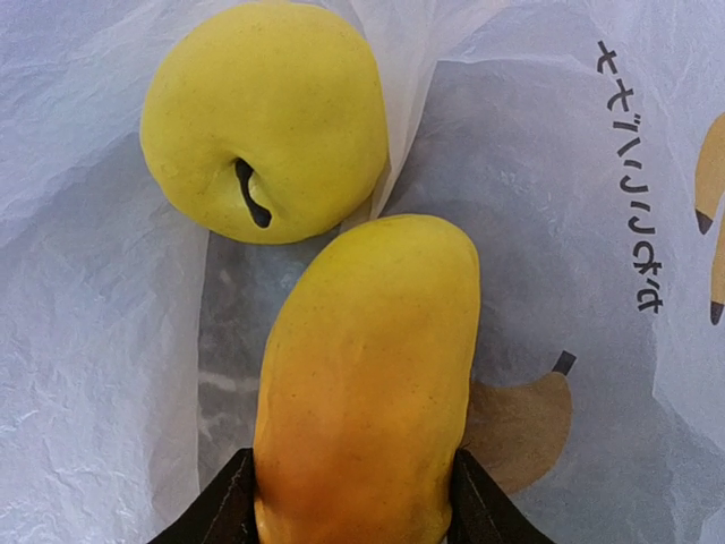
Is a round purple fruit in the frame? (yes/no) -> No
Find the yellow-orange mango. Give the pixel, then the depth in centimeters. -> (368, 385), 8 cm
